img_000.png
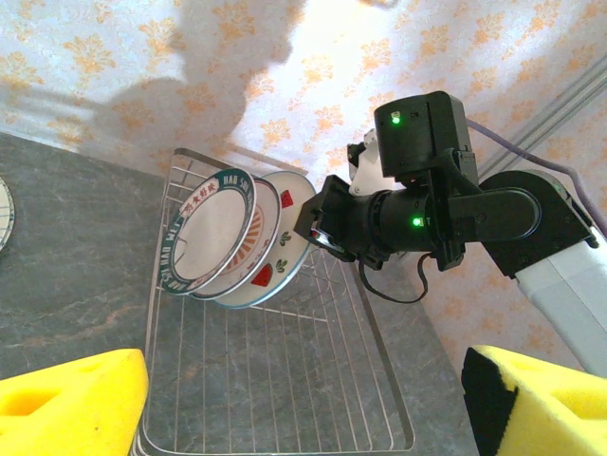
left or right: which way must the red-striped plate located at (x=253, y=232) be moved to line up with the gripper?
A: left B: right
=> B
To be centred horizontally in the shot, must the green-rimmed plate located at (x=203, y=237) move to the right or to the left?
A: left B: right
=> B
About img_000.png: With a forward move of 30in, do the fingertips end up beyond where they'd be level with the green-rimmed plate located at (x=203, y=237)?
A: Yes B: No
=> A
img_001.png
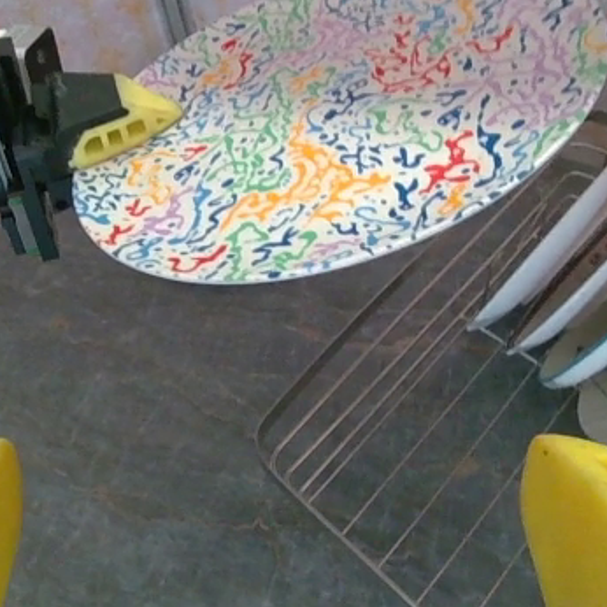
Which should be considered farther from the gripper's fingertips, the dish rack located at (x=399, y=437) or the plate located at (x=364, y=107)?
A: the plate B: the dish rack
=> B
